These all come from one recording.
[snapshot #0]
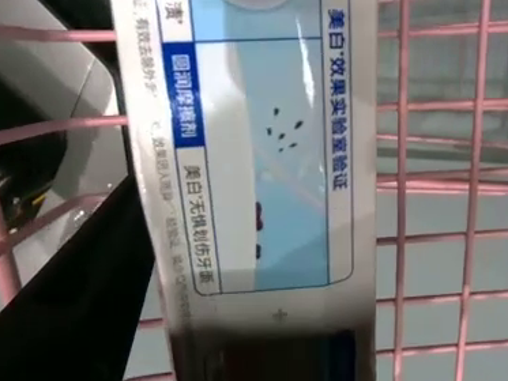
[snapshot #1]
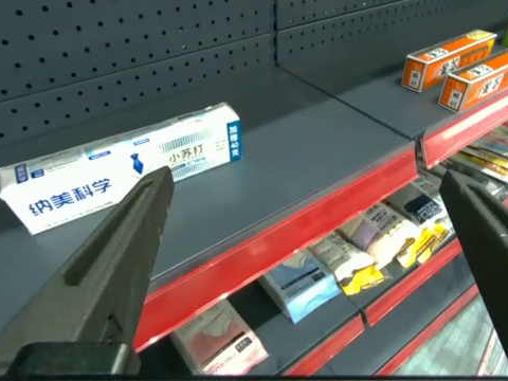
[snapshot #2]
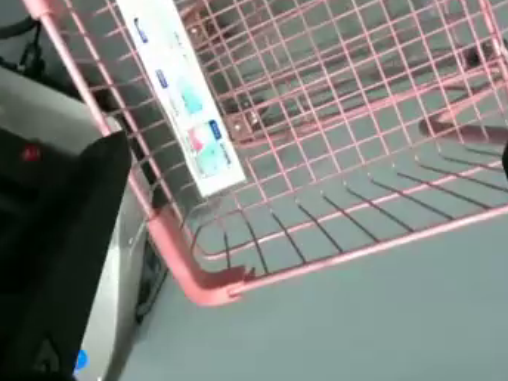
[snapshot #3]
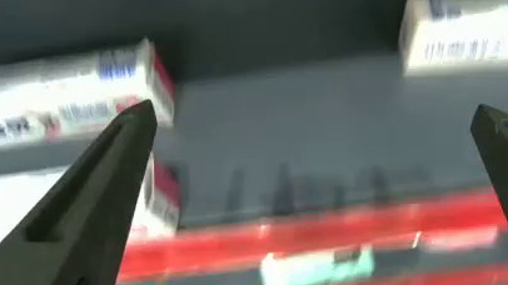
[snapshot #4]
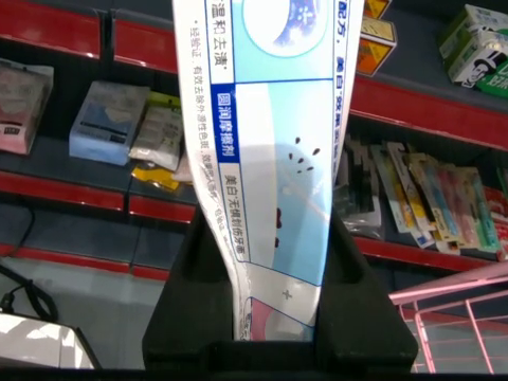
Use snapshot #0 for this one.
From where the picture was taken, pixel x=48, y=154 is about twenty-two inches away.
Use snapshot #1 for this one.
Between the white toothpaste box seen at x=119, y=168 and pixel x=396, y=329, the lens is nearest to the white toothpaste box seen at x=119, y=168.
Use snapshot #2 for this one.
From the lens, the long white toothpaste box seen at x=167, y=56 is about sixteen inches away.
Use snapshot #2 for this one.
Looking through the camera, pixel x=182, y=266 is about fourteen inches away.
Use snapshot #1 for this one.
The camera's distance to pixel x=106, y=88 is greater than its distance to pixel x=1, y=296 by eight inches.
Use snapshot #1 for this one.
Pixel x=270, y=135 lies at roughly eighteen inches from the camera.
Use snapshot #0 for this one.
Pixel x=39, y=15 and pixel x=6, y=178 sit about eight inches from each other.
